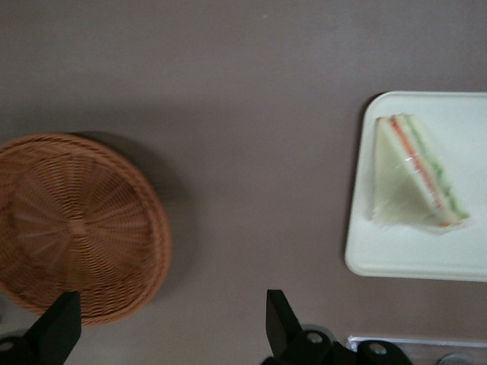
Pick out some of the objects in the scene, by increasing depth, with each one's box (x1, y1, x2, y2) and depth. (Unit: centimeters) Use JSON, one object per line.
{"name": "white tray", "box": [345, 91, 487, 282], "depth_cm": 42.3}
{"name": "wrapped sandwich", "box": [373, 114, 469, 228], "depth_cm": 43.9}

